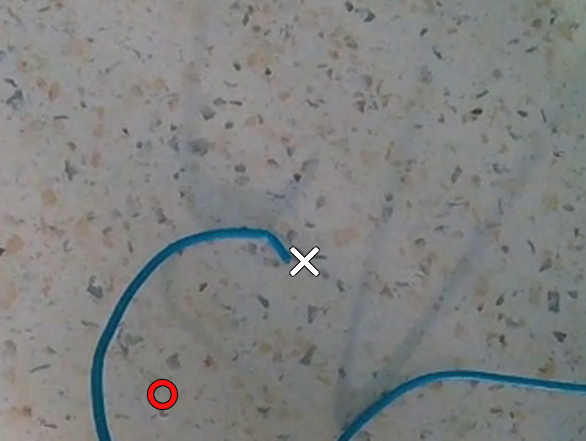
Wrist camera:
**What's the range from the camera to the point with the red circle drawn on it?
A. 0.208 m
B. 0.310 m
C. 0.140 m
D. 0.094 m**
C

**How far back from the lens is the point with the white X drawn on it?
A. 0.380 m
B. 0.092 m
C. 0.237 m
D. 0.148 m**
D

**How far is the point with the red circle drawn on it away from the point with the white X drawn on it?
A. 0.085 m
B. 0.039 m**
B

